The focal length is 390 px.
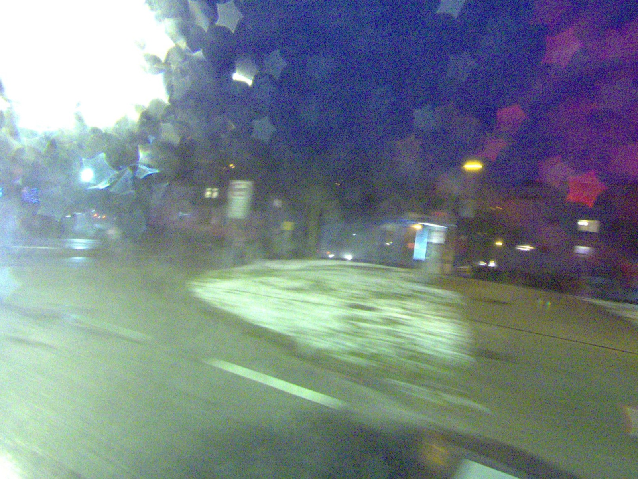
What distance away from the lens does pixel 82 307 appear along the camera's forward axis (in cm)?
750

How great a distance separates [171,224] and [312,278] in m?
40.2

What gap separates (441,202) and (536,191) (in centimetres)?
2776

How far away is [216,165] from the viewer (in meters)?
15.7

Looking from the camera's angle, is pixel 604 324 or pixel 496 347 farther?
pixel 604 324

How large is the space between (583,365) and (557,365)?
1.58 ft

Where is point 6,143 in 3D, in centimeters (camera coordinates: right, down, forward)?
(-2949, -876, 3594)

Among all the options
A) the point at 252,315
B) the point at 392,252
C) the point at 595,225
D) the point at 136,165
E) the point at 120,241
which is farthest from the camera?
the point at 136,165

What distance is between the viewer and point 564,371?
6.10 m

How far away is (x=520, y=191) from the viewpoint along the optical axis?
48.8 m

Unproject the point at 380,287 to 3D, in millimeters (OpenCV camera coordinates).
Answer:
(2027, 1567, 13234)

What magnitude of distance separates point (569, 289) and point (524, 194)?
14016 mm

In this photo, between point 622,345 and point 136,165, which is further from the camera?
point 136,165

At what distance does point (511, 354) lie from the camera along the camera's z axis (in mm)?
6783

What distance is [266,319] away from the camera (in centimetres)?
768

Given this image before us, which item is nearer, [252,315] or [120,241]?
[252,315]

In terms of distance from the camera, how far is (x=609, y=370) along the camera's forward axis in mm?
6385

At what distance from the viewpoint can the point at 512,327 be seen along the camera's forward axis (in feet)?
29.5

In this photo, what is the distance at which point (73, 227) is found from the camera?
3394 cm

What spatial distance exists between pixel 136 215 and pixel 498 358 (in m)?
71.2

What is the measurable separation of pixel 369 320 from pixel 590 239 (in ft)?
147

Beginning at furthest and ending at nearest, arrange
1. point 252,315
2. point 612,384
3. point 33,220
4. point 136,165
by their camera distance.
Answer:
point 136,165, point 33,220, point 252,315, point 612,384

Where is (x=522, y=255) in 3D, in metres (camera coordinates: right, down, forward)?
(22.75, 1.79, 45.24)
